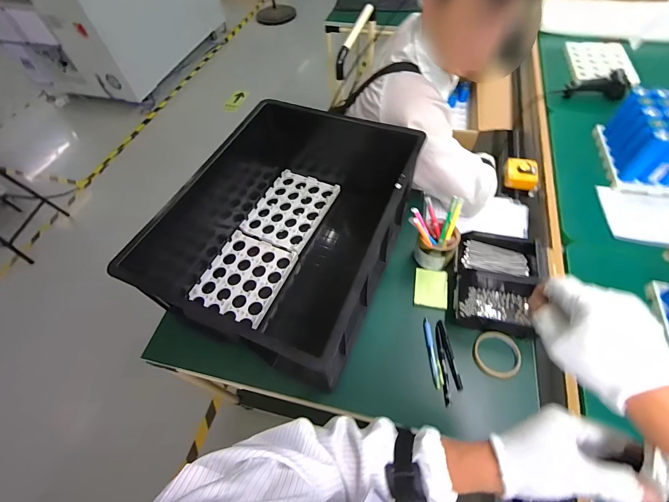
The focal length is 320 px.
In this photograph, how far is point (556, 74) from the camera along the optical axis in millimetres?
1101

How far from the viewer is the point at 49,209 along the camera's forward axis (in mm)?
2114

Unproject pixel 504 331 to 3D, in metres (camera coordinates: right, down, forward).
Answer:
(0.344, 0.163, 0.654)

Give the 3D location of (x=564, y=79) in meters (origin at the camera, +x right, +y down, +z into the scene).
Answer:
(0.768, -0.572, 1.076)

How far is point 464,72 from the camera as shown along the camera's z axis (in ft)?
2.350

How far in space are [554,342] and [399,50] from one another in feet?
2.318

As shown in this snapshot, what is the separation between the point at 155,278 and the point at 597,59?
161.3cm

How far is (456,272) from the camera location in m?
0.715

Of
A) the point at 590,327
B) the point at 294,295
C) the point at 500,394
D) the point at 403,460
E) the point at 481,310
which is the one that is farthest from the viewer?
the point at 294,295

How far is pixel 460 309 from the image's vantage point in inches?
26.31

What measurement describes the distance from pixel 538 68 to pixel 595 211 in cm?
66.5

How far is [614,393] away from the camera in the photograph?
0.886ft

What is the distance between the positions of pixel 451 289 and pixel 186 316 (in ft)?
1.961

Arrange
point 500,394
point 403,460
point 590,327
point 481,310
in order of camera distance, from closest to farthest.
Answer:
point 590,327, point 403,460, point 500,394, point 481,310

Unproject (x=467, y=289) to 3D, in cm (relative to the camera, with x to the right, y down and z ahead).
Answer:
(29.2, 8.6, 71.2)

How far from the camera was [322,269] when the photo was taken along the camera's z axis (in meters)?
0.820

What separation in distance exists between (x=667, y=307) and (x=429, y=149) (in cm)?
55.8

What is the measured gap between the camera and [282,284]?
76.2cm

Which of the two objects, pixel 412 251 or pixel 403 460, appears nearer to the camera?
pixel 403 460

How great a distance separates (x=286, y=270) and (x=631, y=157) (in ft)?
2.920

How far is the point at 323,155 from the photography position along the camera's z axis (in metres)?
0.954

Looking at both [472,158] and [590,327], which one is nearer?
[590,327]

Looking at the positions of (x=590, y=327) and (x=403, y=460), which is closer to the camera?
(x=590, y=327)
